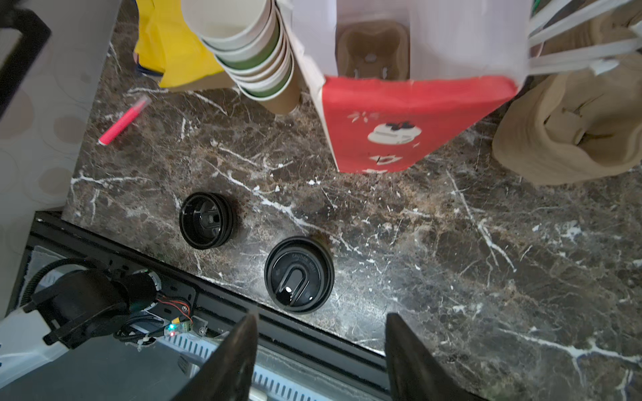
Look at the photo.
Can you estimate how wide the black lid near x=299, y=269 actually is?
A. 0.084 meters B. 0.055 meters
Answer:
A
